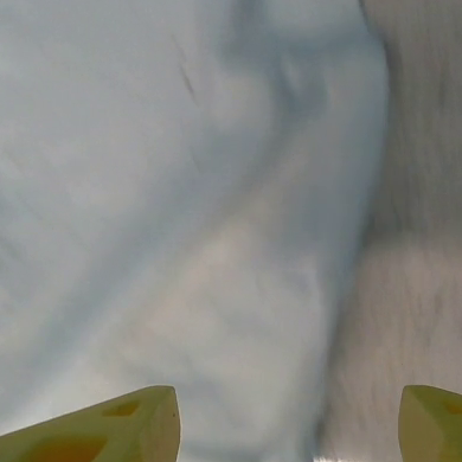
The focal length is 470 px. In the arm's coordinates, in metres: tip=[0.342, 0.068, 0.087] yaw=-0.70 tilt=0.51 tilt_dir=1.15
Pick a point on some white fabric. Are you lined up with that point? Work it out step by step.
White fabric: pixel (141, 130)
Where the gripper would land: (321, 335)
Gap right in the picture ≈ -0.070 m
Gap up in the picture ≈ 0.081 m
Picture right, in the arm's axes = (cos(yaw), sin(yaw)) = (cos(-0.70), sin(-0.70)) = (0.765, -0.644)
Picture up, in the arm's axes = (-sin(yaw), cos(yaw)) = (0.644, 0.765)
Move = gap right × picture right + gap up × picture up = -0.070 × (0.765, -0.644) + 0.081 × (0.644, 0.765) = (-0.001, 0.107) m
New position = tip + move = (0.342, 0.068) + (-0.001, 0.107) = (0.341, 0.175) m
Distance to move = √((-0.001)² + 0.107²) = 0.107 m
Lined up (within 0.02 m)? 0.107 ≥ 0.02, so no
